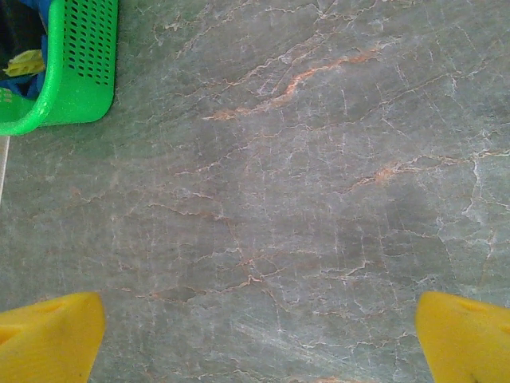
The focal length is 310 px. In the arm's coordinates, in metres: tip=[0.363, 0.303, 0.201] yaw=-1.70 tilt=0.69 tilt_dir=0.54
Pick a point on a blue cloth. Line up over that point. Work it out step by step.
Blue cloth: at (27, 87)
Spot straight below the gripper: (358, 245)
Gap right in the image ≈ -0.311 m
Gap up in the image ≈ 0.155 m
Image right, in the arm's axes = (cos(yaw), sin(yaw)) = (cos(-1.70), sin(-1.70)) = (-0.129, -0.992)
Image up, in the arm's axes = (-sin(yaw), cos(yaw)) = (0.992, -0.129)
Move = gap right × image right + gap up × image up = -0.311 × (-0.129, -0.992) + 0.155 × (0.992, -0.129) = (0.194, 0.289) m
New position = tip + move = (0.363, 0.303) + (0.194, 0.289) = (0.557, 0.592) m
Length of the move = √(0.194² + 0.289²) = 0.348 m
Lined up to begin with (within 0.02 m)? 0.348 ≥ 0.02, so no
